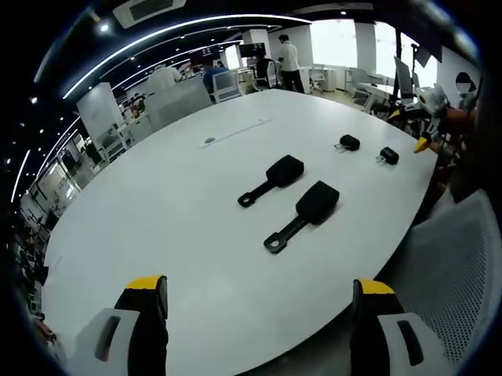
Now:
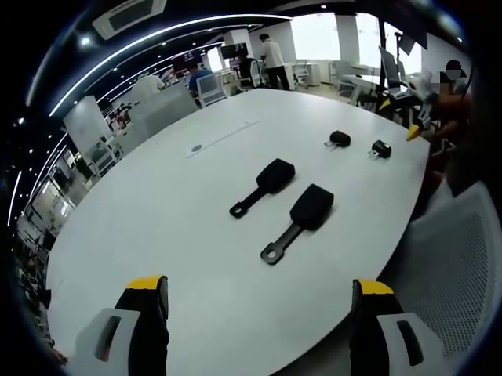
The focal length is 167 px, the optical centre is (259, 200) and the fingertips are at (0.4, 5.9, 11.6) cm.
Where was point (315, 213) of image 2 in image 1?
[320, 208]
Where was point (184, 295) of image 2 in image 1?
[184, 284]
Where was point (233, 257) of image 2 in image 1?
[237, 244]
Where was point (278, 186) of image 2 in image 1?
[286, 180]
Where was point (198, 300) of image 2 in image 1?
[197, 288]
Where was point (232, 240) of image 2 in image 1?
[237, 229]
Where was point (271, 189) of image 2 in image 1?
[280, 182]
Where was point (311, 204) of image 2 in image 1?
[317, 200]
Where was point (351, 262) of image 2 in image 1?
[352, 259]
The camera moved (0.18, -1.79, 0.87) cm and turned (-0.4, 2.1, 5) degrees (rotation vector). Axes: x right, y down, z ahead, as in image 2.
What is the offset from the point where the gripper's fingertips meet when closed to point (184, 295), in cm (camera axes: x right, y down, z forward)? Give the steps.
Match in image 1: (184, 284)
Lens distortion: too large to triangulate
Depth by eye ~ 22.1 cm
Right of the camera ~ -12.3 cm
Down from the camera ~ 15.7 cm
Offset = (right, down, depth) - fingertips = (-12.3, 15.7, 22.1) - (0.4, 5.9, 11.6) = (-12.7, 9.8, 10.5) cm
Between the fingers? no
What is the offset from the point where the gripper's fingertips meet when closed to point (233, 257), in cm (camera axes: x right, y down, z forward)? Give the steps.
Match in image 1: (237, 244)
Lens distortion: too large to triangulate
Depth by eye ~ 25.6 cm
Right of the camera ~ -4.2 cm
Down from the camera ~ 9.2 cm
Offset = (right, down, depth) - fingertips = (-4.2, 9.2, 25.6) - (0.4, 5.9, 11.6) = (-4.6, 3.3, 14.0) cm
Between the fingers? no
